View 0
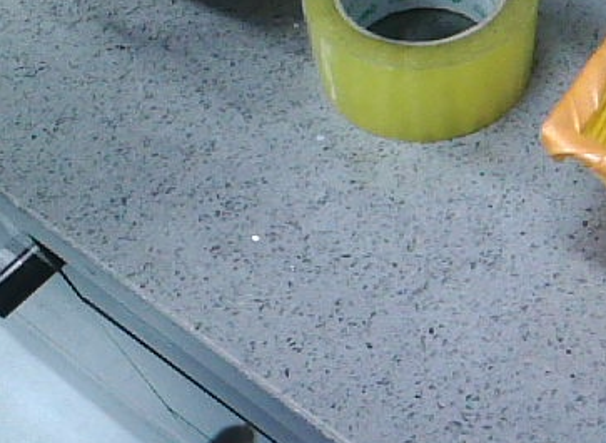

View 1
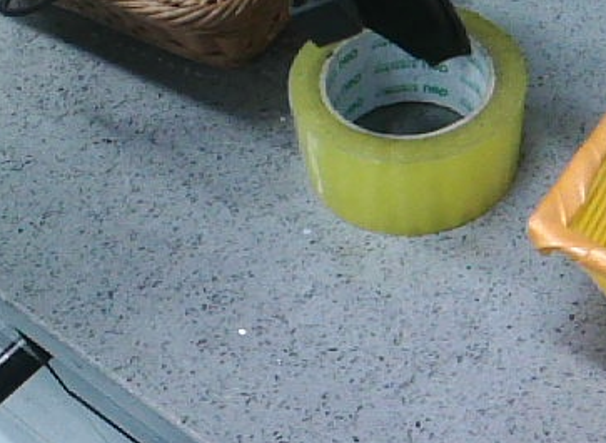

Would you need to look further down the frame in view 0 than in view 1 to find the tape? no
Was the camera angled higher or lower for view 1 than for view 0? higher
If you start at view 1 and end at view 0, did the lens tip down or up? down
